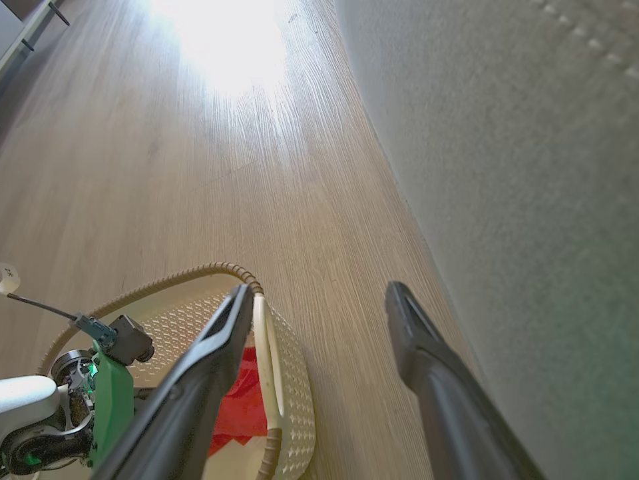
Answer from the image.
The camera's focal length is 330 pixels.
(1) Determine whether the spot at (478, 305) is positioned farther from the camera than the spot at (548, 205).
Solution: yes
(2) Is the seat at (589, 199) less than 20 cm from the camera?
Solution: yes
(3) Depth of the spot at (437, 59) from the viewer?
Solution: Roughly 14.2 cm.
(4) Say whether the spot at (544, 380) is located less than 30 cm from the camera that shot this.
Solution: yes
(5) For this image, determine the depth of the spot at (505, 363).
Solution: It's about 16.7 cm away.
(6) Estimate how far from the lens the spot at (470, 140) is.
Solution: Around 13.1 cm.
